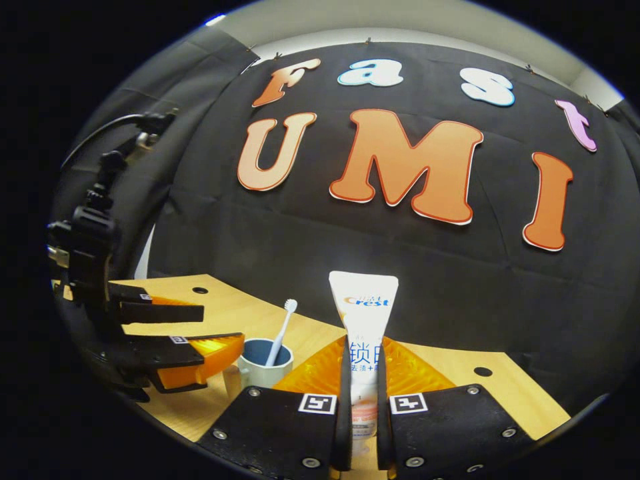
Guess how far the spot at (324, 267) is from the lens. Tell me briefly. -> It's roughly 52.2 centimeters from the lens.
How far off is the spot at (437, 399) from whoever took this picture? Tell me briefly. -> 4.8 centimeters from the camera.
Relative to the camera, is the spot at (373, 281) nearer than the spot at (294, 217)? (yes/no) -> Yes.
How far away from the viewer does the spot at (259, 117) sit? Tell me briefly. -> I'd estimate 62.4 centimeters.
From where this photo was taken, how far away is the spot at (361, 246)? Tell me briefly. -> 47.8 centimeters.
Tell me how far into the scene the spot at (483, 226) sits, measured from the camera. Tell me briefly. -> Somewhere near 35.0 centimeters.
